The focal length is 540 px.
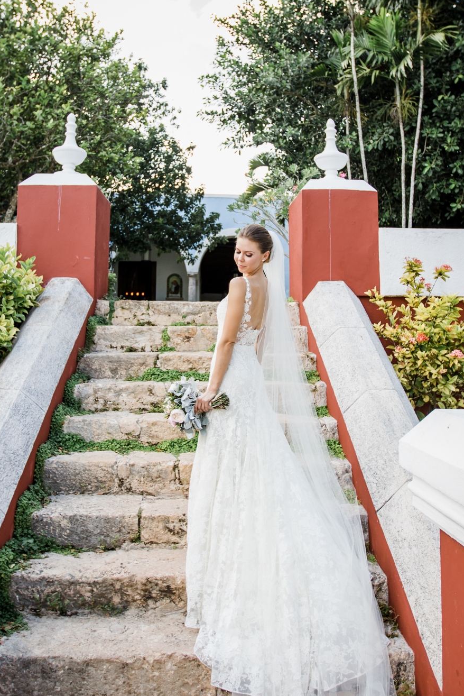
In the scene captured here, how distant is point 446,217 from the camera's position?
10.5 metres

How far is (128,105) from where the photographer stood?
1353 cm

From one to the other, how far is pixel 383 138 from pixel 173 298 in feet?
34.2

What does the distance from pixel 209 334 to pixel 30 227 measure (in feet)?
5.73

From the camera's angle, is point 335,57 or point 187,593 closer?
point 187,593

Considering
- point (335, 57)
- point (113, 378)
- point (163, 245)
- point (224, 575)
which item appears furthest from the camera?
point (163, 245)

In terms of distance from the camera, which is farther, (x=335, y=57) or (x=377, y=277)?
(x=335, y=57)

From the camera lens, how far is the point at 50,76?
11.9 metres

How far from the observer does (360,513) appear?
2.65m

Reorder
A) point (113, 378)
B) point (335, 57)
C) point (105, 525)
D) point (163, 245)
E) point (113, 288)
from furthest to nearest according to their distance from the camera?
point (163, 245) → point (335, 57) → point (113, 288) → point (113, 378) → point (105, 525)

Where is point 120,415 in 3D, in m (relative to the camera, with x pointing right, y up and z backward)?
(-0.72, -0.44, -3.45)

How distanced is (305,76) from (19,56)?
5.76 m

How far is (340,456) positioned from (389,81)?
9822mm

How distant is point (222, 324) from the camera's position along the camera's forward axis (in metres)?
2.53

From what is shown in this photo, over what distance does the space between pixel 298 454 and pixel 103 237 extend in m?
3.12

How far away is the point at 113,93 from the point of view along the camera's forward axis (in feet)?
40.4

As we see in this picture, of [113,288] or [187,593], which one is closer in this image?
[187,593]

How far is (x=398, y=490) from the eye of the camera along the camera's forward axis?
2.36m

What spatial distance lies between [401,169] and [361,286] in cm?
682

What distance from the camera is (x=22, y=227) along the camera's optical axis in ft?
14.8

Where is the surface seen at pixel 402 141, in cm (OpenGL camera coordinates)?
(279, 336, -940)

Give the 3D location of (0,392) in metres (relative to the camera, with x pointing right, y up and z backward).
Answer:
(-1.25, -0.24, -2.84)

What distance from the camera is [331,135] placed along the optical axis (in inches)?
184
